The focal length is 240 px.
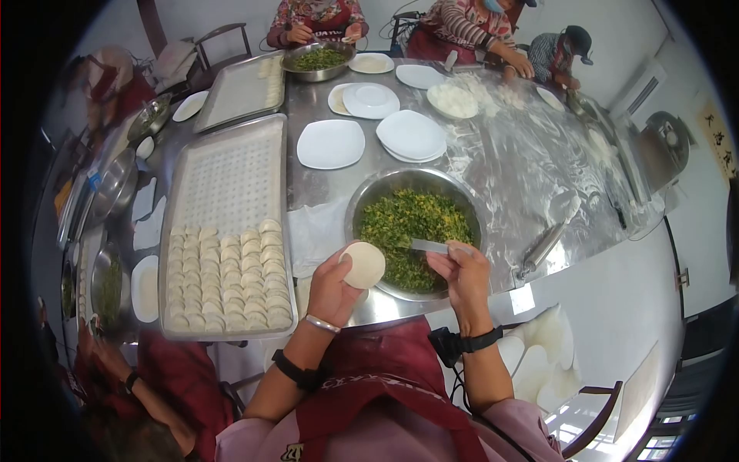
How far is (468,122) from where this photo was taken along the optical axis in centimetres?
71.6

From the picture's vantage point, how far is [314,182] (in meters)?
0.561

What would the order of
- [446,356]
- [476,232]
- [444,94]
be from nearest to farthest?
[446,356] < [476,232] < [444,94]

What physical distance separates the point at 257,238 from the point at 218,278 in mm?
138

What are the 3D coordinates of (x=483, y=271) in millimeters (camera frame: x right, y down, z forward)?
(152, 62, 345)

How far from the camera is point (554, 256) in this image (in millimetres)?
558

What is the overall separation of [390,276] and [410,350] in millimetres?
192

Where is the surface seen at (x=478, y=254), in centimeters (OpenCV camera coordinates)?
(15.4, 3.9, 37.8)

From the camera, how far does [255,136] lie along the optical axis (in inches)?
23.16

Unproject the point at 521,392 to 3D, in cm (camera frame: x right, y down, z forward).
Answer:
(39.8, 47.6, 49.5)

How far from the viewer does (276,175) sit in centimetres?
57.5

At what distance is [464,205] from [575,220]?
48.3 cm

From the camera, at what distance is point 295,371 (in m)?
0.274

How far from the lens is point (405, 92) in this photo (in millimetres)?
750

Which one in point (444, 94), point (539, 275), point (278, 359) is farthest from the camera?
point (444, 94)

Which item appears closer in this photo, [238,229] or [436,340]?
[436,340]

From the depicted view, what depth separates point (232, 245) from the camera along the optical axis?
46.1cm

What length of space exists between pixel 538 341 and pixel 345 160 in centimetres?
77.0

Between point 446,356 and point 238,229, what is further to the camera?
point 238,229

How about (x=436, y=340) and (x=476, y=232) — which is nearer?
(x=436, y=340)

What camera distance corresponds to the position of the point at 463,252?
0.370m

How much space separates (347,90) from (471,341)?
0.751 metres

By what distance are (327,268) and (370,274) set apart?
0.073 m
